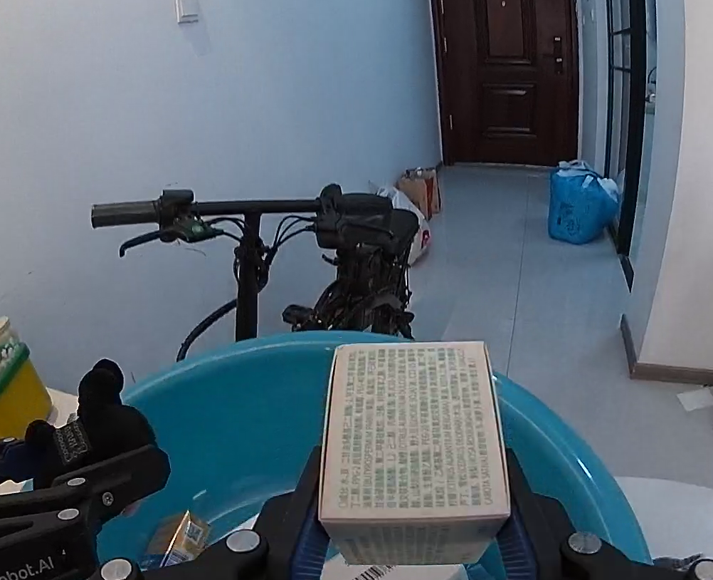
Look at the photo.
> what is distance of pixel (534, 41) to the camera
Round it. Answer in a sentence.
As far as I can tell, pixel (534, 41) is 3.0 meters from the camera.
> What's the camera depth reading for pixel (289, 81)? Round it. Tell me briefly.
Measured from the camera, pixel (289, 81) is 1.5 meters away.
> What's the straight distance from pixel (543, 368) over to pixel (623, 363)? Round it. Answer in a sentence.
Pixel (623, 363) lies at a distance from pixel (543, 368) of about 0.3 meters.
